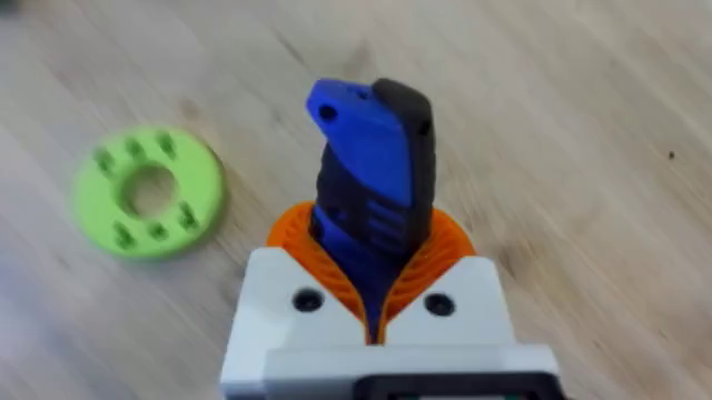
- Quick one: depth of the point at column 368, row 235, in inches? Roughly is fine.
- About 6 in.
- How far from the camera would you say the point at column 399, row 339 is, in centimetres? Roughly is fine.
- About 10 cm.
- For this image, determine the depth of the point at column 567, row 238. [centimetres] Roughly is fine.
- About 31 cm.
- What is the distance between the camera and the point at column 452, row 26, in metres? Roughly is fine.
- About 0.33 m.
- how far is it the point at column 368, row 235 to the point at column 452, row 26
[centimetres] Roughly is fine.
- About 25 cm.
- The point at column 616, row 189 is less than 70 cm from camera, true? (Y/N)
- Y.
